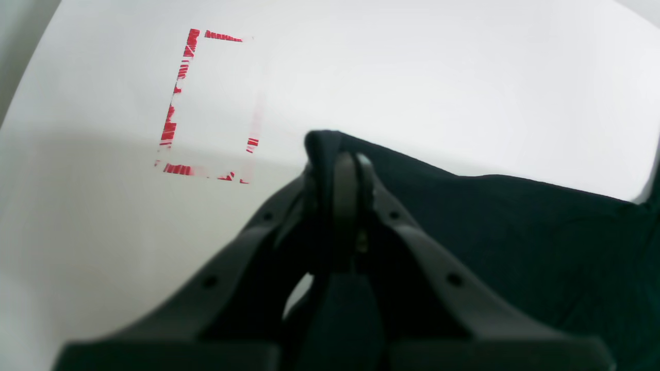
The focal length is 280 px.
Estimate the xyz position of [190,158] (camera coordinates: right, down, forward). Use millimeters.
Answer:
(-126, -26, 243)

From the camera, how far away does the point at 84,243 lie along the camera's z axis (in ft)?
0.695

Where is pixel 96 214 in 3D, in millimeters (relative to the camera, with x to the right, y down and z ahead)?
(-189, 21, 219)

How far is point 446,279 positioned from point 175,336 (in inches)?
2.26

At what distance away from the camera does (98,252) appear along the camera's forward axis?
0.694ft

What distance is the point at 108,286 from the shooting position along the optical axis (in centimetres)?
20.6

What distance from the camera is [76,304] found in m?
0.199

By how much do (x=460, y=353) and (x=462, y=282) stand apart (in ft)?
0.087

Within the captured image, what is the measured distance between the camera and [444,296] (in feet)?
0.198

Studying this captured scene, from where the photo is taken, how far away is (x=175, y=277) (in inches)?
8.41

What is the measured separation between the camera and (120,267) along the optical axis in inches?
8.29

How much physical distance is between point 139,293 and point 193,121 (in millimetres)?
147

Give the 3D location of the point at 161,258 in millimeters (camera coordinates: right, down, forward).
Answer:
(-136, 54, 217)

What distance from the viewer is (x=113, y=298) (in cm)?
20.4

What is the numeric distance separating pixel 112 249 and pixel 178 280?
0.185 feet

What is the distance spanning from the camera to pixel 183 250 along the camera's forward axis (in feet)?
0.725

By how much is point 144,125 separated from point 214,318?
25.2 centimetres
